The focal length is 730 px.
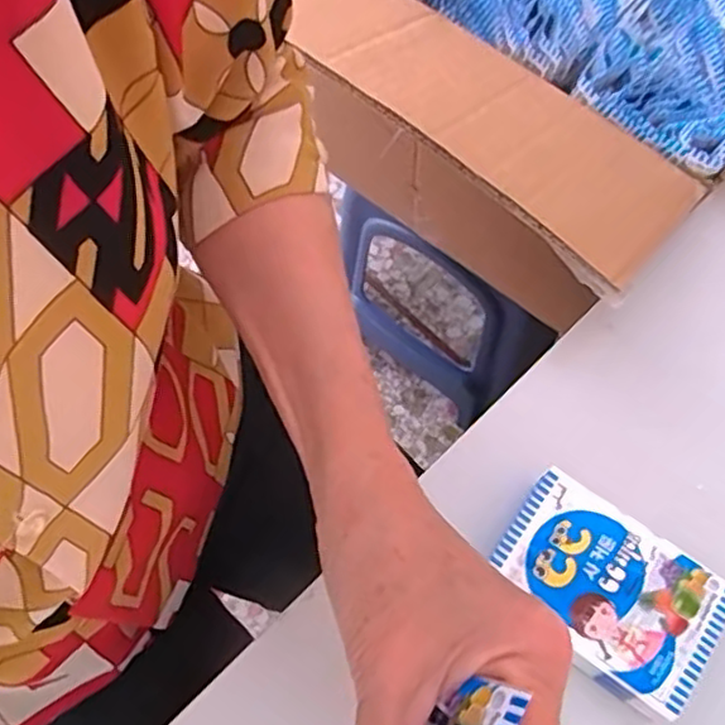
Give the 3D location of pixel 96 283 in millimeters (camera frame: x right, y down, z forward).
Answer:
(-84, -25, 234)

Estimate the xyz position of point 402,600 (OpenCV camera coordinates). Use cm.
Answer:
(1.2, 7.4, 22.5)

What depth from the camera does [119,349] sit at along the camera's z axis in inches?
9.87

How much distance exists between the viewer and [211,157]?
1.035ft

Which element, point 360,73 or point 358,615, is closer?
point 358,615

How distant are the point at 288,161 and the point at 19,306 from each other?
0.449 ft

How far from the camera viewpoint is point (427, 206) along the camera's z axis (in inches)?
25.58

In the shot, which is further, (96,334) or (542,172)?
(542,172)

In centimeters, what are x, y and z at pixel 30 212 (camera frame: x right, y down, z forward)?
(-9.6, -4.3, 21.5)

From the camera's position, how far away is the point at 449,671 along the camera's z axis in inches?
8.60

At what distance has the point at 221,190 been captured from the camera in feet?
1.029

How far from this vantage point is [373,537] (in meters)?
0.233

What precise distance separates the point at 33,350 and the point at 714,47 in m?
0.448

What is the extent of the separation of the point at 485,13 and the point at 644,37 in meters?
0.101

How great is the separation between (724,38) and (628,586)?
35.0 centimetres

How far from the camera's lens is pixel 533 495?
14.22 inches

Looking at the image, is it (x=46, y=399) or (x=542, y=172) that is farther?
(x=542, y=172)

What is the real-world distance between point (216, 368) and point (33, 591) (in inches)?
7.43

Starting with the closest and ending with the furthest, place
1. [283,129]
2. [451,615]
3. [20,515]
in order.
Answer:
[451,615]
[20,515]
[283,129]

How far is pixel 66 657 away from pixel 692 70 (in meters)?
0.494

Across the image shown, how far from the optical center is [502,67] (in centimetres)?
45.2

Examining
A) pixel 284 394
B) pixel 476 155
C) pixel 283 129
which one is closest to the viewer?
pixel 284 394

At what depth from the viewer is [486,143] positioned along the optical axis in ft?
1.273
